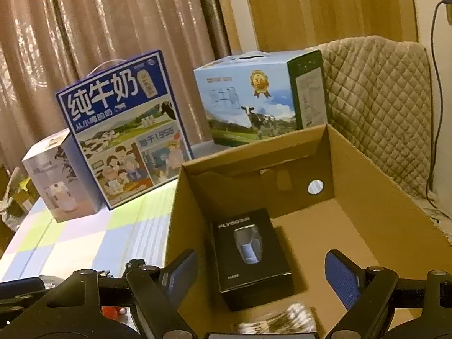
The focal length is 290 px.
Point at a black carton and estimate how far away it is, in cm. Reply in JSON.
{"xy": [254, 274], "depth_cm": 30.0}
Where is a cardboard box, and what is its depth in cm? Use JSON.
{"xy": [254, 96], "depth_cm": 55.2}
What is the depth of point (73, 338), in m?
0.05
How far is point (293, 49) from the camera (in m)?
0.67
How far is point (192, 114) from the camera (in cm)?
141.4
